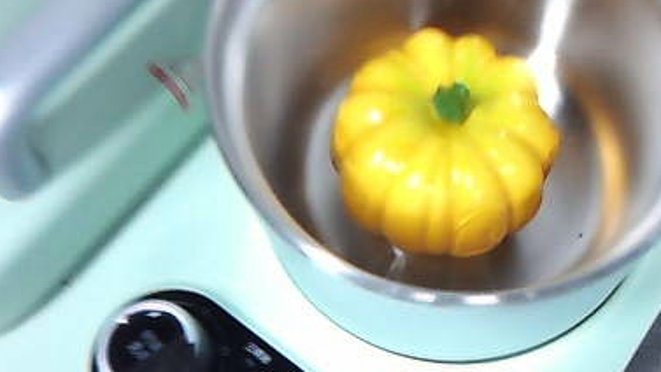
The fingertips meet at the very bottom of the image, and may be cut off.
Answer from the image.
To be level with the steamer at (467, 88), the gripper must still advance 14.9 cm.
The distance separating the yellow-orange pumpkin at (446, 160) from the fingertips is 13.9 cm.
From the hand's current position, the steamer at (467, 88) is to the right.
